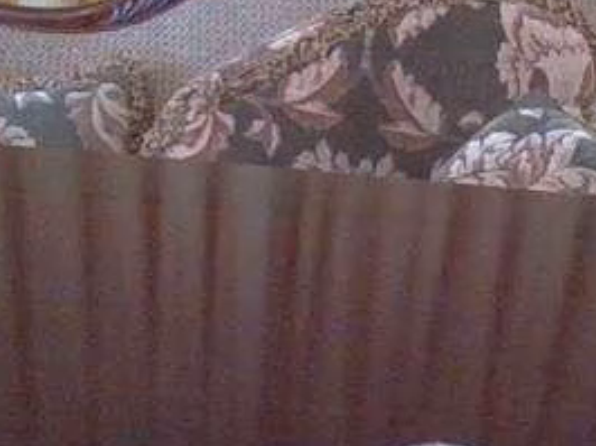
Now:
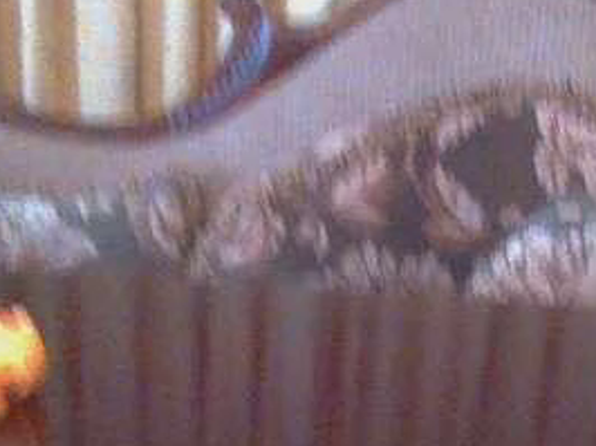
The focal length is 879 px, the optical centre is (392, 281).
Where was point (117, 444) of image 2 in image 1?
[1, 329]
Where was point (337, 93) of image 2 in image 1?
out of view
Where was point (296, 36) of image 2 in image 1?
out of view
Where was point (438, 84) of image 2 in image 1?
out of view
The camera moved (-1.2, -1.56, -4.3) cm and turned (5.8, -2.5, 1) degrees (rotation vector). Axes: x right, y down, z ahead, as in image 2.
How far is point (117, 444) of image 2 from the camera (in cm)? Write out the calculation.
Same point in image 1: (1, 329)
Lens distortion: small
Corrected for the turn = (1, 329) rotated by (-5.8, 2.5, -1) degrees = (44, 424)
Disparity in x = 44 − 117 = -73 px
Pixels from centre = 44 − 392 = -348 px
Depth = (focal length × move right − pixels from centre × move ahead) ÷ disparity = (879 × (-1.2) − (-348) × (-4.3)) ÷ (-73) = (-1054.8 − 1496.4) ÷ (-73) = -2551.2 ÷ (-73) = 34.9 cm
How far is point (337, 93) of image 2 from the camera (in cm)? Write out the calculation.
Same point in image 1: out of view, so can't triangulate
Depth ≈ 161.8 cm
